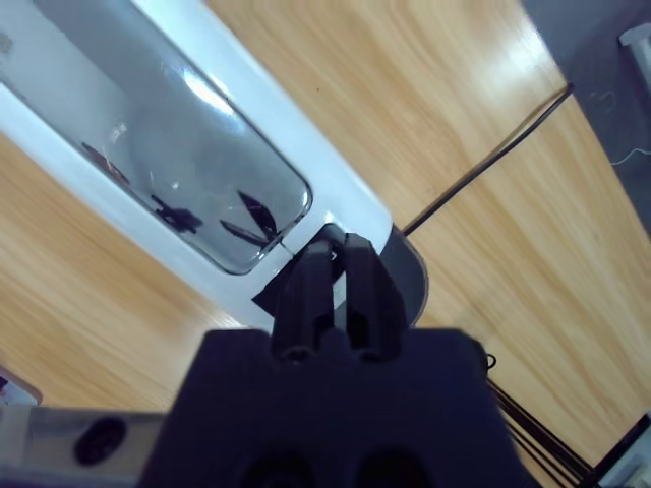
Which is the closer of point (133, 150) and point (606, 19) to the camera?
point (133, 150)

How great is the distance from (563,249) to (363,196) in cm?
41.7

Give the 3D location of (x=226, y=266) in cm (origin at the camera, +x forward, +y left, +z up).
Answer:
(12.4, 4.4, -0.3)

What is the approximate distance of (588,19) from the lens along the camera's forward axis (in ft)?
3.689

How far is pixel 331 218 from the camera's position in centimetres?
12.8

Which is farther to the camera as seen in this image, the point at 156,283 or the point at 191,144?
the point at 156,283

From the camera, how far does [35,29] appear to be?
96 millimetres

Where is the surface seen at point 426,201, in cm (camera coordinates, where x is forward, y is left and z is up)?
(36.6, -11.3, 6.9)

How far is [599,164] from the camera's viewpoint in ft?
1.319

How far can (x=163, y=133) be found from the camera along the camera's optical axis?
11.1 cm

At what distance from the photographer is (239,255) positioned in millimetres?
123

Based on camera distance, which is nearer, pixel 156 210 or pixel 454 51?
pixel 156 210

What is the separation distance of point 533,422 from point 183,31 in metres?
0.626

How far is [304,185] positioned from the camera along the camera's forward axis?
12.3cm

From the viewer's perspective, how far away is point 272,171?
12.0 centimetres

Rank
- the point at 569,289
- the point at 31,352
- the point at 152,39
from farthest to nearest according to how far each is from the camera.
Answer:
1. the point at 569,289
2. the point at 31,352
3. the point at 152,39

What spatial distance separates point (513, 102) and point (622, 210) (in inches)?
9.50

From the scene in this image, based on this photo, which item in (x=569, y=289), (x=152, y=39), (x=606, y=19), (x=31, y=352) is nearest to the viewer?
(x=152, y=39)

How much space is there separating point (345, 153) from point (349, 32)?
0.120m

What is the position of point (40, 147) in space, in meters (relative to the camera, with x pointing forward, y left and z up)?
(0.108, 0.108, 0.041)

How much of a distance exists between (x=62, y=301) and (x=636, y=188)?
196.4cm

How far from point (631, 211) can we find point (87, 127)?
614 millimetres

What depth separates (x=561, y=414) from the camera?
19.11 inches
